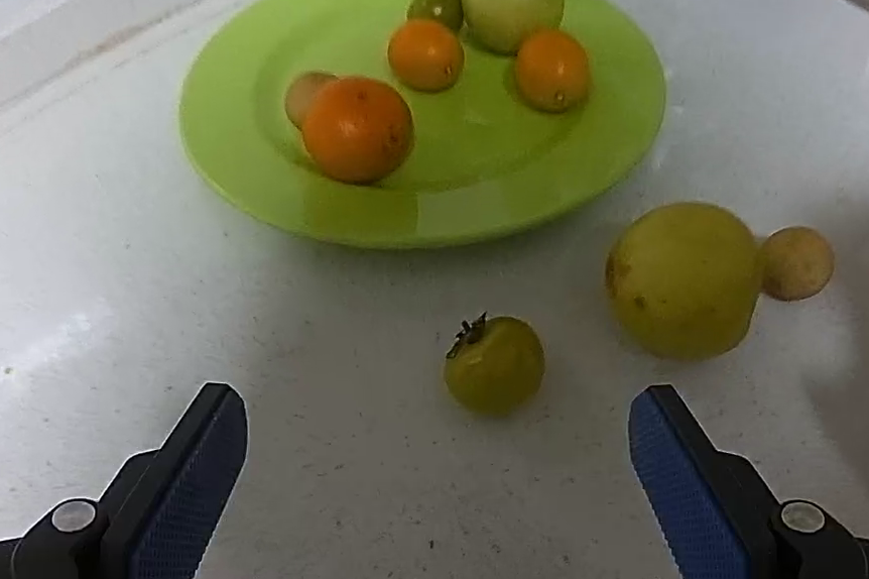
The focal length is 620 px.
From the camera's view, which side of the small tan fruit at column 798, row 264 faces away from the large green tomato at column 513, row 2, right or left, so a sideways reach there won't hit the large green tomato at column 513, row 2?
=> right
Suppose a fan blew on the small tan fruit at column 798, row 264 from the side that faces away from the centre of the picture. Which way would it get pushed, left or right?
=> left
